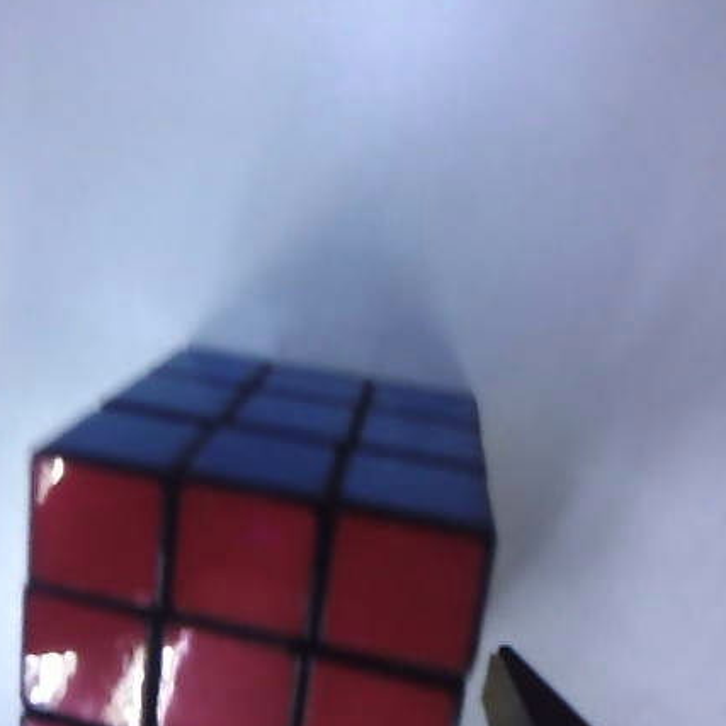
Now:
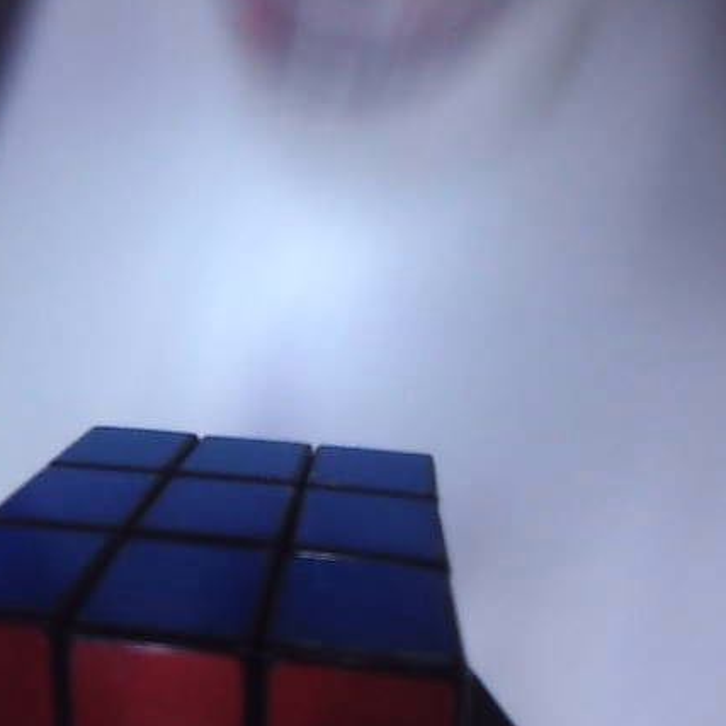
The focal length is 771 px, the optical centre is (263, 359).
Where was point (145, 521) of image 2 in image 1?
on the gripper
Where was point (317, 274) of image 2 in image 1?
out of view
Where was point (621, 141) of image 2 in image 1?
out of view
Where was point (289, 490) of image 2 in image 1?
on the gripper
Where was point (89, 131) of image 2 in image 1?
out of view
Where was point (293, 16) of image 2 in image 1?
out of view
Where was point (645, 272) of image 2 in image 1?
out of view
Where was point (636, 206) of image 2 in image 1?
out of view
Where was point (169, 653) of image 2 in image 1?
moved
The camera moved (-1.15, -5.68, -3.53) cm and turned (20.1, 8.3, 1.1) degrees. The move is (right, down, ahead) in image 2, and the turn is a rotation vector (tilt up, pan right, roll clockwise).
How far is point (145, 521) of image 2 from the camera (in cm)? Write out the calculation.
Same point in image 1: it moves with the camera, so can't triangulate
Depth ≈ 9.8 cm
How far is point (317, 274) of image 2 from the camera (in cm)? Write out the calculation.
Same point in image 1: out of view, so can't triangulate
Depth ≈ 18.8 cm
